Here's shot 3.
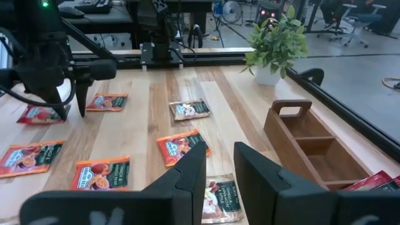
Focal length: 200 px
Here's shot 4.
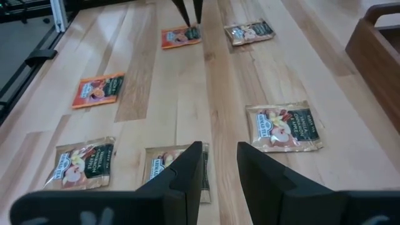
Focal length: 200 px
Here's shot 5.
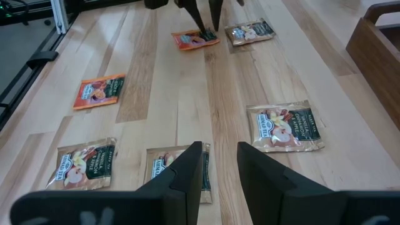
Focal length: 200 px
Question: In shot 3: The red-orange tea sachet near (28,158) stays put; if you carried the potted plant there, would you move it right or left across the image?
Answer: Left.

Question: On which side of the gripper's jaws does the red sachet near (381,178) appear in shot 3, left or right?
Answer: Right.

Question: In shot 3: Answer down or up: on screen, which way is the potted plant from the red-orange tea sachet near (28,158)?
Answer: Up.

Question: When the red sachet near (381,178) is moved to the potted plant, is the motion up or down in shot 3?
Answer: Up.

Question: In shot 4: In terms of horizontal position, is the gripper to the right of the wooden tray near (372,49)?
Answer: No.

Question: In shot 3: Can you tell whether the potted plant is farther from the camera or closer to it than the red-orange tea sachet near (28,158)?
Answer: Farther.

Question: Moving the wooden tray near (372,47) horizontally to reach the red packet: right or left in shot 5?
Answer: Left.

